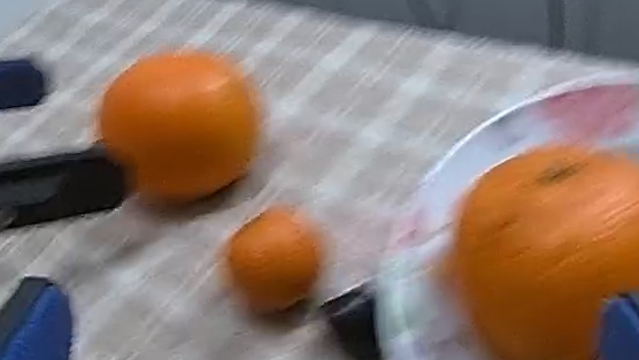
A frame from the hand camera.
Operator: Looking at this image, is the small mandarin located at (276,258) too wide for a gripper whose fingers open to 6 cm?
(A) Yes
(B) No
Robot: (B) No
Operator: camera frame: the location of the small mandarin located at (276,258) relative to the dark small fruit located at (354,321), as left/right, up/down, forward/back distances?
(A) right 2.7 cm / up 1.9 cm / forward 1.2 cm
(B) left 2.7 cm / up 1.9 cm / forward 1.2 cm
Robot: (B) left 2.7 cm / up 1.9 cm / forward 1.2 cm
